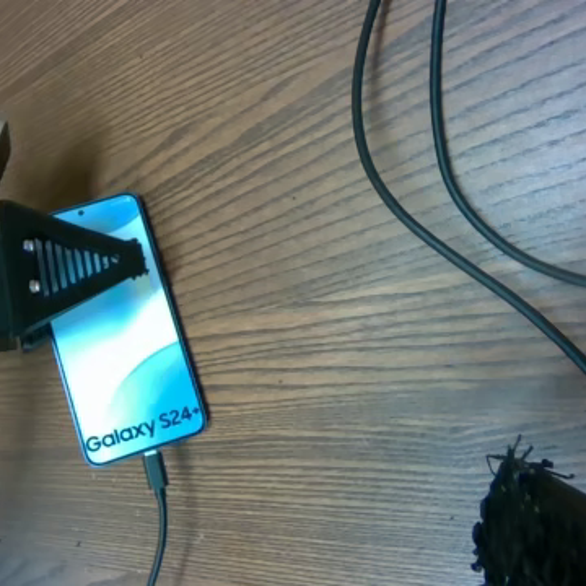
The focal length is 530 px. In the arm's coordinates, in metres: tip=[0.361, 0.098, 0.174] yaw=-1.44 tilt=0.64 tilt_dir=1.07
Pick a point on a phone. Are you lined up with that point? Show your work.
Phone: pixel (119, 347)
Going straight down, the gripper lands at: (434, 341)
Gap right in the image ~ -0.180 m
Gap up in the image ~ -0.018 m
Image right, in the arm's axes = (cos(yaw), sin(yaw)) = (cos(-1.44), sin(-1.44)) = (0.130, -0.991)
Image up, in the arm's axes = (-sin(yaw), cos(yaw)) = (0.991, 0.130)
Move = gap right * image right + gap up * image up = -0.180 * (0.130, -0.991) + (-0.018) * (0.991, 0.130) = (-0.041, 0.176) m
Target = tip + move = (0.361, 0.098) + (-0.041, 0.176) = (0.320, 0.274) m
Distance to move = sqrt((-0.041)**2 + 0.176**2) = 0.181 m
Lined up (within 0.02 m)? 0.181 >= 0.02, so no
